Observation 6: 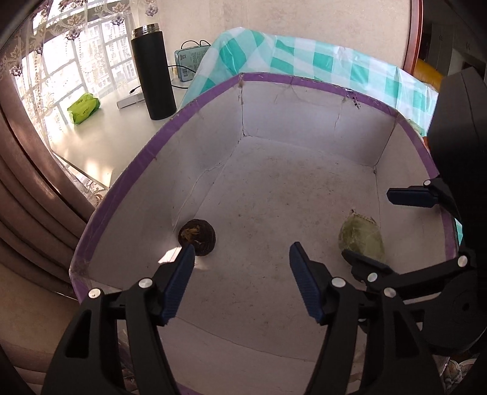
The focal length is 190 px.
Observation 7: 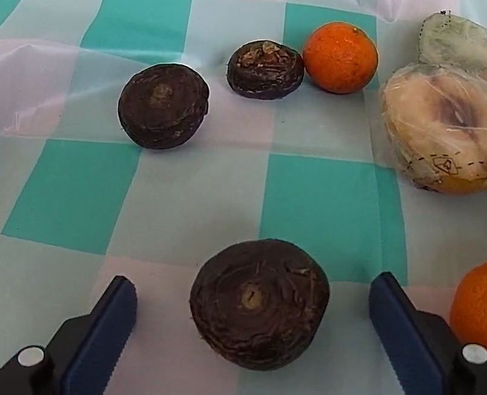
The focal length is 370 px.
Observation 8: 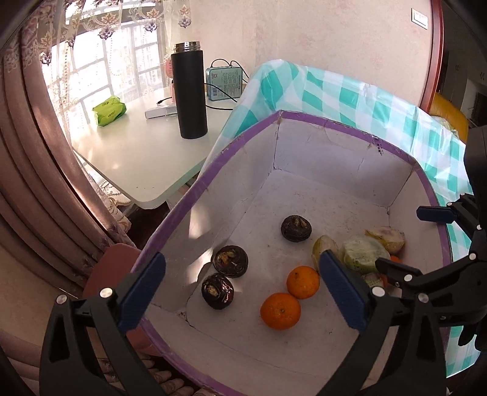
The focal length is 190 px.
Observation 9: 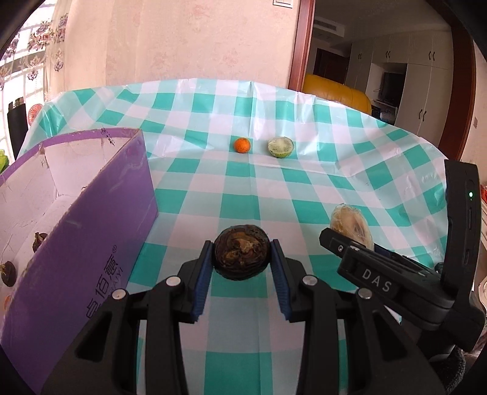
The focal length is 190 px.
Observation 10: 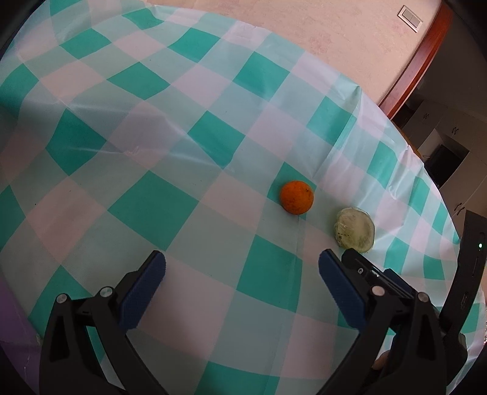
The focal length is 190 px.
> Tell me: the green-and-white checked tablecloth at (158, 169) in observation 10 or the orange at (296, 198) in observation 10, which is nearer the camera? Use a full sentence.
Of the green-and-white checked tablecloth at (158, 169) in observation 10 and the orange at (296, 198) in observation 10, the lower depth value goes to the green-and-white checked tablecloth.
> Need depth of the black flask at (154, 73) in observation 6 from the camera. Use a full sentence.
From where the picture was taken, the black flask at (154, 73) in observation 6 is about 27.3 cm away.
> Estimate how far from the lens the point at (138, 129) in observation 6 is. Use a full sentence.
As far as I can tell, the point at (138, 129) in observation 6 is 33.9 cm from the camera.
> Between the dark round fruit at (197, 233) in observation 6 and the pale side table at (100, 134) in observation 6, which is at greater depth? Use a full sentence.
In terms of distance to the camera, between the dark round fruit at (197, 233) in observation 6 and the pale side table at (100, 134) in observation 6 the larger belongs to the pale side table.
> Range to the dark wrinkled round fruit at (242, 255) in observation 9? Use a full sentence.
Measured from the camera, the dark wrinkled round fruit at (242, 255) in observation 9 is 10.4 cm away.
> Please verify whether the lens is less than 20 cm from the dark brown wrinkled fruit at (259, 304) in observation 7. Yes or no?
Yes.
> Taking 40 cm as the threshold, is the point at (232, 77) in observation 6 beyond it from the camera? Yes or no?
No.
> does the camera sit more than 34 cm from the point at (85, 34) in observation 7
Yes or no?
No.
